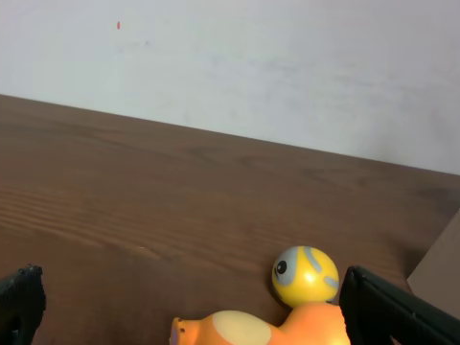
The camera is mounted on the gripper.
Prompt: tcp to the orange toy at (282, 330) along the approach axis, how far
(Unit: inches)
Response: To be level with the orange toy at (282, 330), the gripper must still advance 3.2 inches.

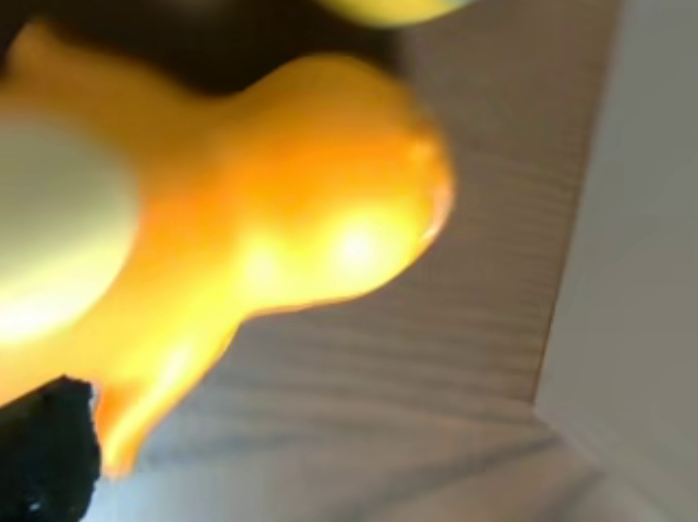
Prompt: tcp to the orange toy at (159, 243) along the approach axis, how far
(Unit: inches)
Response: To be level with the orange toy at (159, 243), the gripper must still advance 2.0 inches.

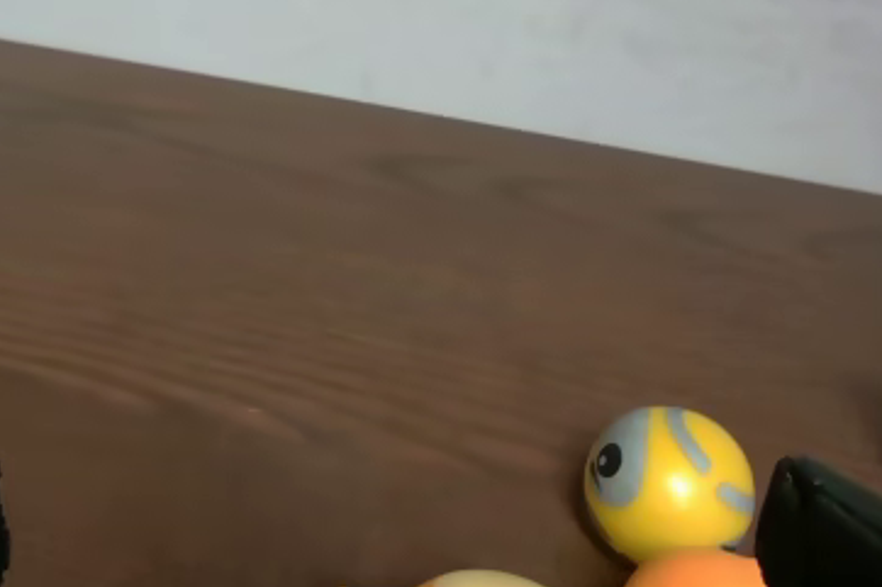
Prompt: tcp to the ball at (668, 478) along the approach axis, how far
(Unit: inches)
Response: To be level with the ball at (668, 478), the gripper must still advance 5.1 inches.

